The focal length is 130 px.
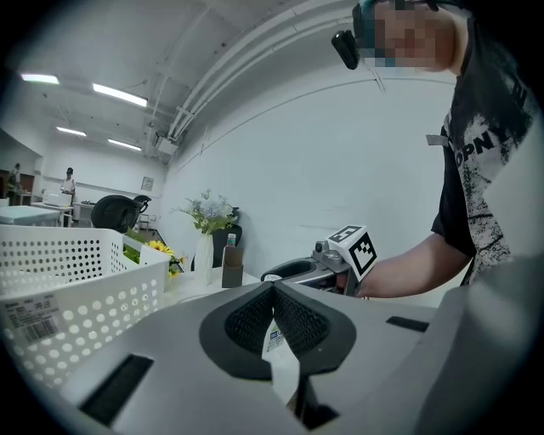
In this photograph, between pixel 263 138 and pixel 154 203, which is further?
pixel 154 203

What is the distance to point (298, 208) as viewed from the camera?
0.81m

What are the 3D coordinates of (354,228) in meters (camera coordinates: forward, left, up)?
(0.213, -0.151, -0.018)

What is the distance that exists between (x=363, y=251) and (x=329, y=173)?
65.1 cm

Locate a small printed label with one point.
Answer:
(274, 345)

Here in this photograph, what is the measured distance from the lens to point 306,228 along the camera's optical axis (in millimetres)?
767

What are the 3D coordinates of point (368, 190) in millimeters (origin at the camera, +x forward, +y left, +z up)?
(576, -505, 146)

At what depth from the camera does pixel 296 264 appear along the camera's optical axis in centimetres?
23.5

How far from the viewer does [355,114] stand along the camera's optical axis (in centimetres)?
60.8

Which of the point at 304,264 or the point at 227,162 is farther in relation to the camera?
the point at 227,162

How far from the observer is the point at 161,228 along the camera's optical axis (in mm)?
3777

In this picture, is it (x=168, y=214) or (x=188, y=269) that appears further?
(x=168, y=214)

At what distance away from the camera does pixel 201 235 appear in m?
0.46

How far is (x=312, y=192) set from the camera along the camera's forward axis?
764mm

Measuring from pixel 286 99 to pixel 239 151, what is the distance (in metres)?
0.70

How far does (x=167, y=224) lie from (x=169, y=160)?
3.02 metres

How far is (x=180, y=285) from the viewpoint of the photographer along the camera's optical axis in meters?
0.40

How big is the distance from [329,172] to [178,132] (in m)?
3.31
